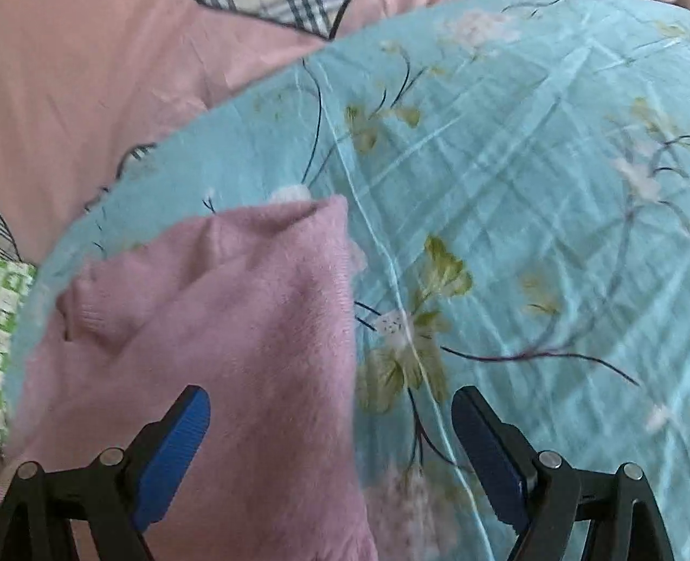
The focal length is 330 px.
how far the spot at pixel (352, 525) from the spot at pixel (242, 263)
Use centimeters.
I'd say 12.9 centimeters.
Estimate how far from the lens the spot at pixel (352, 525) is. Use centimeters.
Depth: 10.0 centimeters.
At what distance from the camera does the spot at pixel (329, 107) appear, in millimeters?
The depth is 212 millimeters.
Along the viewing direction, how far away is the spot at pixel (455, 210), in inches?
The camera is 6.0 inches from the spot at pixel (455, 210).
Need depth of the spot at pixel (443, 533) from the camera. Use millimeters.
95 millimeters, roughly.
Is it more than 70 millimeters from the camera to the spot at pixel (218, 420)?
Yes.
